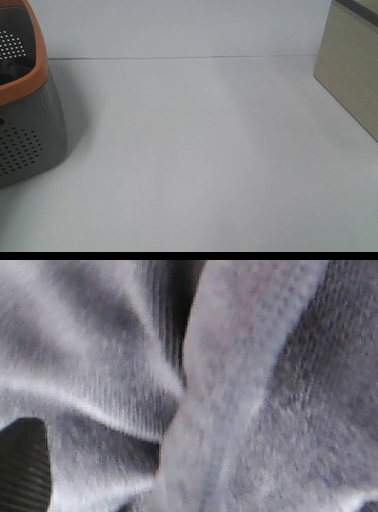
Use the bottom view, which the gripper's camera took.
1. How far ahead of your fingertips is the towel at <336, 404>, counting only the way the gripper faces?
The towel at <336, 404>: 0.017m.
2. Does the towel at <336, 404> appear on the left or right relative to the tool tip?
The answer is right.
